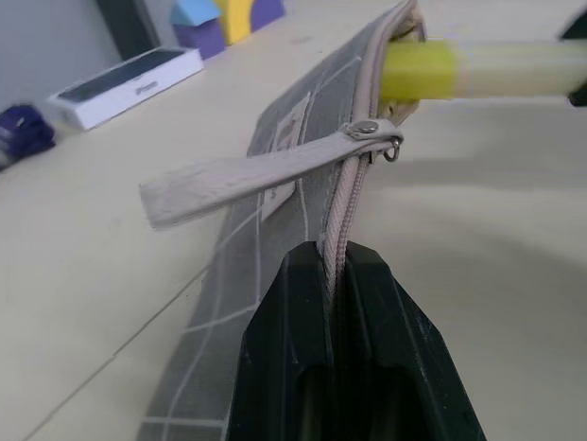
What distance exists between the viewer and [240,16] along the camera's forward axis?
551 millimetres

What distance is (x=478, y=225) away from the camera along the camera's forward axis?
0.628ft

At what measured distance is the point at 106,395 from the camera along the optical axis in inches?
6.36

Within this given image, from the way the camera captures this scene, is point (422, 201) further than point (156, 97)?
No

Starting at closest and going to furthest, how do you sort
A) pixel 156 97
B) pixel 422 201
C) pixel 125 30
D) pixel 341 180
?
pixel 341 180 → pixel 422 201 → pixel 156 97 → pixel 125 30

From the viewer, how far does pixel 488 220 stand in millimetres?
192

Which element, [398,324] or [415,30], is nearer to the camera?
[398,324]

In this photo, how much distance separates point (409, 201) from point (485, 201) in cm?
4.0

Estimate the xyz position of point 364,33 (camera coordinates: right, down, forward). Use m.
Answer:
(0.029, -0.076, 0.150)

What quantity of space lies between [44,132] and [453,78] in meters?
0.41

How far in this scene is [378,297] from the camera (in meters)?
0.07

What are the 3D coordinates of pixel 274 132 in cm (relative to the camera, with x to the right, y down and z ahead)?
(-0.8, -4.0, 16.9)

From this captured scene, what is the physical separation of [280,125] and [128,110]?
351 mm

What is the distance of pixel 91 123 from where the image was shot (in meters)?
0.42

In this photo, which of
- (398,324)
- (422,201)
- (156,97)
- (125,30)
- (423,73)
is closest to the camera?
(398,324)

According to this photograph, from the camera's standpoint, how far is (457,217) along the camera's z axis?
0.20m

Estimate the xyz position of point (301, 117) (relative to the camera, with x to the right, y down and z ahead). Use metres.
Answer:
(0.003, -0.041, 0.148)

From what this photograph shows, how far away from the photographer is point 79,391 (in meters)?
0.17

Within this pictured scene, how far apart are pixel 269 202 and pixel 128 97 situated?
38.0 cm

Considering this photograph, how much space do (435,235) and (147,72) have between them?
410mm

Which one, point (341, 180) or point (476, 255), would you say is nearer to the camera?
point (341, 180)

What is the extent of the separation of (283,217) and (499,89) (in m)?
0.11

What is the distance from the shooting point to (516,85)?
0.15 meters
